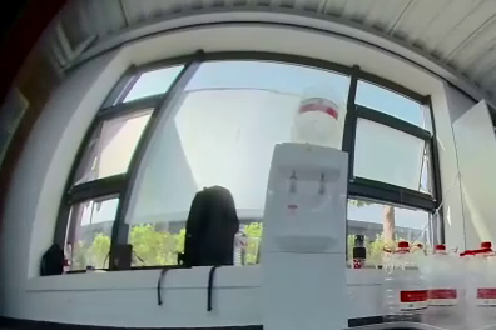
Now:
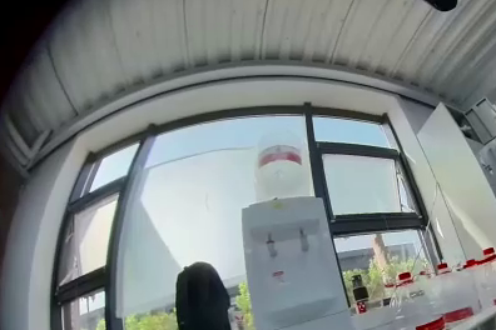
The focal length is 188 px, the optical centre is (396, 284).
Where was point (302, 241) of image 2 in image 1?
[321, 185]
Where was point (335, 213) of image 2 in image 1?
[355, 174]
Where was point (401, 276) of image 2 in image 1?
[400, 245]
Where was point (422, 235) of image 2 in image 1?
[431, 218]
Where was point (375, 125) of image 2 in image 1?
[415, 103]
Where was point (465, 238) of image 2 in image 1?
[469, 229]
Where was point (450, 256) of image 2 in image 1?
[451, 242]
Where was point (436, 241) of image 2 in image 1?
[442, 226]
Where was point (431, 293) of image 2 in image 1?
[424, 269]
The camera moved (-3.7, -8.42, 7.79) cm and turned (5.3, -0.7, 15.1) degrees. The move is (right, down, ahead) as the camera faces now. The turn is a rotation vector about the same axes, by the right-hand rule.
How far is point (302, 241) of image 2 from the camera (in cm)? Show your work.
Match in image 1: (321, 185)
Lens distortion: too large to triangulate
Depth by eye ≈ 60.0 cm
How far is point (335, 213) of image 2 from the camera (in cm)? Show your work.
Match in image 1: (355, 174)
Lens distortion: too large to triangulate
Depth by eye ≈ 135.5 cm
